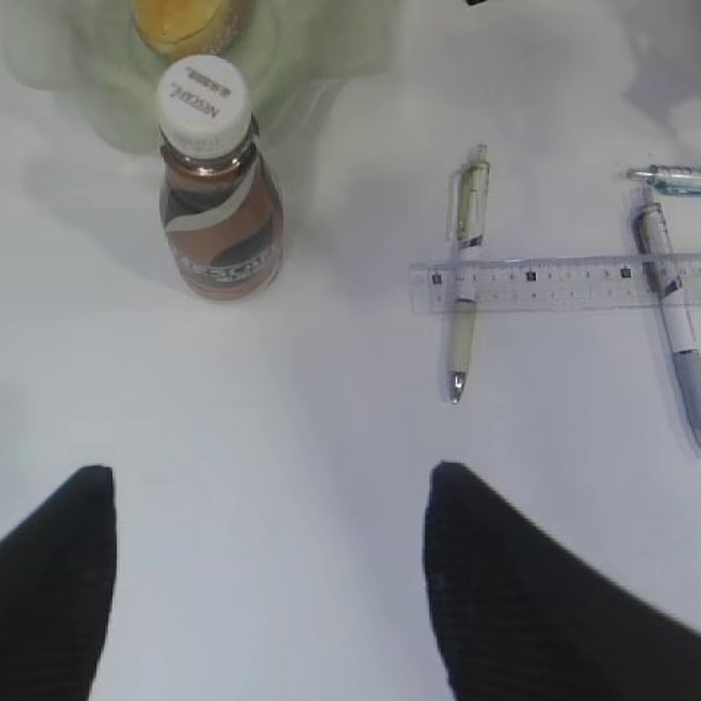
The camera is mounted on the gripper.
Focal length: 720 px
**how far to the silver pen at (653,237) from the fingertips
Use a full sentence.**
The silver pen at (653,237) is located 355 millimeters from the end effector's fingertips.

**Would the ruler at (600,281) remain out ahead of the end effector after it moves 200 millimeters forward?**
Yes

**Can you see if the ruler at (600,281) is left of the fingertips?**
No

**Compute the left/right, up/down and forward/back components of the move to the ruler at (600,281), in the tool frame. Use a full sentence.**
The gripper should go 182 millimeters to the right, 45 millimeters down and 275 millimeters forward.

